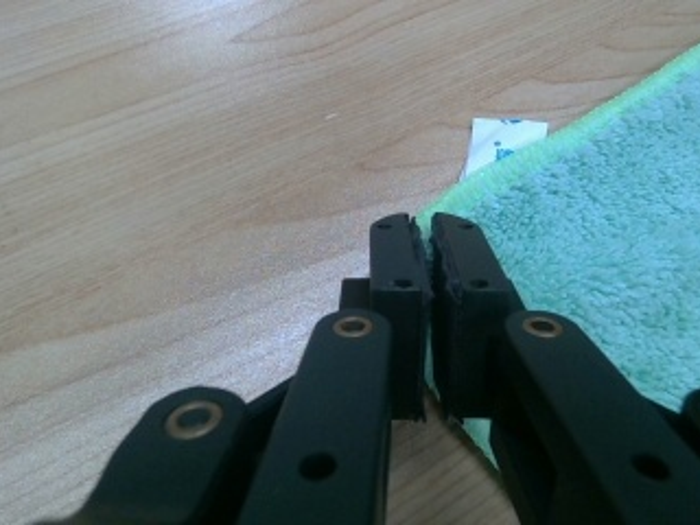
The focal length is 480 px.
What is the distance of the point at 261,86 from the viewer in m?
0.132

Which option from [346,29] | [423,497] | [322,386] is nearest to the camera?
[322,386]

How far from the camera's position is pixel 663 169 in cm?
11.2

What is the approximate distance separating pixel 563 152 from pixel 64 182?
121 millimetres

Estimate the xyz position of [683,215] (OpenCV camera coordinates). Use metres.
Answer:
(0.079, -0.011, 0.106)

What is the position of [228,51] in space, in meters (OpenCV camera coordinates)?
(-0.034, -0.060, 0.137)

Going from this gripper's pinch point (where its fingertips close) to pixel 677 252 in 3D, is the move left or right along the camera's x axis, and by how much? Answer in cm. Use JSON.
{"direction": "right", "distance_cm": 5.4}

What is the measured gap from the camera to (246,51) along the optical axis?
0.137 m

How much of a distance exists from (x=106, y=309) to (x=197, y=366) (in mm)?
24

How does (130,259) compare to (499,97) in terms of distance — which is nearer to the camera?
(130,259)

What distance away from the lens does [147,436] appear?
57 millimetres

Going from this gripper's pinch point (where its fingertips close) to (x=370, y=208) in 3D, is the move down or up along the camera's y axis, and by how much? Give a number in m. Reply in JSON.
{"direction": "up", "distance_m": 0.020}

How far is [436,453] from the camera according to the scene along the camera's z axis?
0.097m

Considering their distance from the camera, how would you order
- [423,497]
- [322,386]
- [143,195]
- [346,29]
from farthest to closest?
[346,29] → [143,195] → [423,497] → [322,386]

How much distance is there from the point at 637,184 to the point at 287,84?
0.095m

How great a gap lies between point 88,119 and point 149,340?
0.204 feet

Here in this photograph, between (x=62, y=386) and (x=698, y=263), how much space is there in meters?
0.139

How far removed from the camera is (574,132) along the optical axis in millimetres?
116

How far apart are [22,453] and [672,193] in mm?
152

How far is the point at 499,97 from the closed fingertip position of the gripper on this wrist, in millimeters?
64

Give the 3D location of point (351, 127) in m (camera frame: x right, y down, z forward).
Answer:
(0.001, -0.036, 0.128)

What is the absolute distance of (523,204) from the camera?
105mm

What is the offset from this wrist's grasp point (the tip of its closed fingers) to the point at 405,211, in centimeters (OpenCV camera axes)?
(-0.5, -1.9, 0.7)

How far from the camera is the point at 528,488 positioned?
0.066m

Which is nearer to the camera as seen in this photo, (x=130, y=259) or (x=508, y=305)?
(x=508, y=305)

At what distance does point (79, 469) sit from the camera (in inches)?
3.74

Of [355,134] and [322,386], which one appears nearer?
[322,386]
